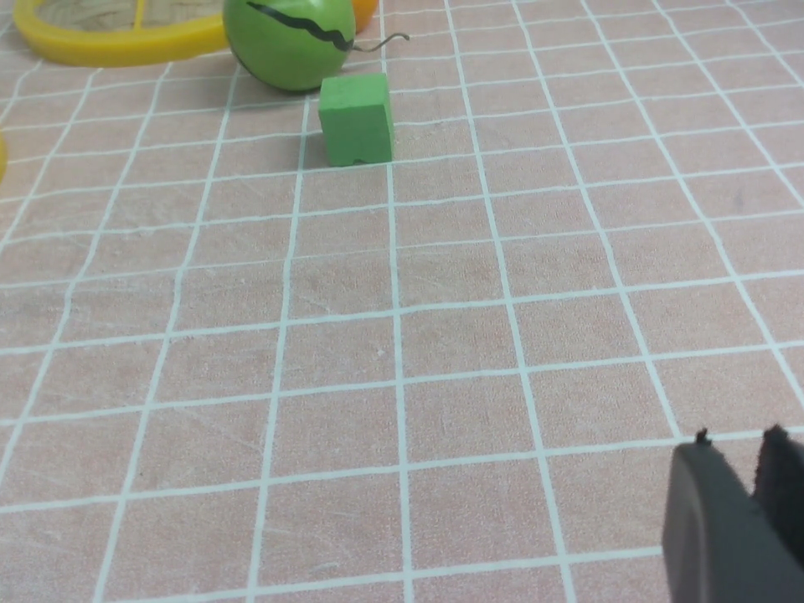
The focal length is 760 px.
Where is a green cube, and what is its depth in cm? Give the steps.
Location: (357, 119)
Endpoints: (350, 75), (361, 163)
Size in the image = √((361 − 350)² + (163 − 75)²) = 89 px
Real size ≈ 4.7 cm
Distance from the camera = focal length × real size / size in the image = 760 × 4.7 / 89 = 40.1 cm
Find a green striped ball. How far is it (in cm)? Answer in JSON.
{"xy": [290, 42], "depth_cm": 44.0}
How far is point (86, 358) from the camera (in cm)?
31.6
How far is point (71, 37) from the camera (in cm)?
52.3
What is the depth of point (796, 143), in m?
0.396
